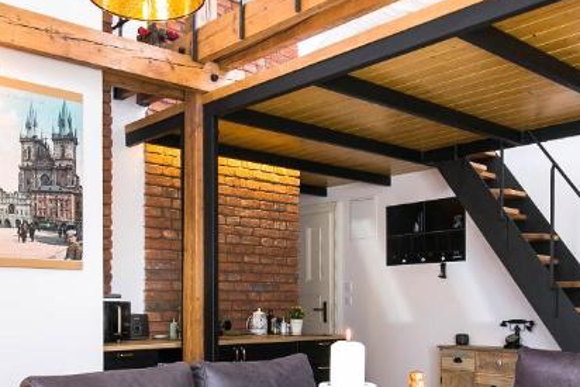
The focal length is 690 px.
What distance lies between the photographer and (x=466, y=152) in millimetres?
5939

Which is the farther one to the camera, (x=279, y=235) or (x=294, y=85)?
(x=279, y=235)

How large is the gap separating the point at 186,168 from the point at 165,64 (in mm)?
627

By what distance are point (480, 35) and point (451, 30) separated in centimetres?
19

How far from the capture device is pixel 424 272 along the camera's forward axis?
6.67 m

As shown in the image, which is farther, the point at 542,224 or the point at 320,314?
the point at 320,314

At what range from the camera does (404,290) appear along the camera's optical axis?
22.4ft

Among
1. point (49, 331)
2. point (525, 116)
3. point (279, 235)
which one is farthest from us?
point (279, 235)

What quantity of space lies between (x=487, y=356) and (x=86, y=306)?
338 cm

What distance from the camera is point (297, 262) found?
7.41 meters

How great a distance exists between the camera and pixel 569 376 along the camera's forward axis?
101 inches

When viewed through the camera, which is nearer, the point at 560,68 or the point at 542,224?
the point at 560,68

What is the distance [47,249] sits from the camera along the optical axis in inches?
148

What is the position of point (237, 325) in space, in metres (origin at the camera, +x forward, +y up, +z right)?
(6.20, -1.23, -0.49)

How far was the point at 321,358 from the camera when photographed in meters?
6.05

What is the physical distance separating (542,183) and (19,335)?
4402 millimetres

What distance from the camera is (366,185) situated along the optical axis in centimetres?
731

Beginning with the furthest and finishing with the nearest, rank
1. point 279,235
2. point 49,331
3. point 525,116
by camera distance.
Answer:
1. point 279,235
2. point 525,116
3. point 49,331

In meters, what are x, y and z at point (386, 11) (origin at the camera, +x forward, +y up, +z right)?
(7.38, 1.78, 0.97)

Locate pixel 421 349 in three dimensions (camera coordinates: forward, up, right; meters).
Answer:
(6.55, -1.53, 1.28)

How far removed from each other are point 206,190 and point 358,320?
11.4 feet

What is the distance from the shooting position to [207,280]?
13.6 feet

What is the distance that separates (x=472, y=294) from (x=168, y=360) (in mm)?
2954
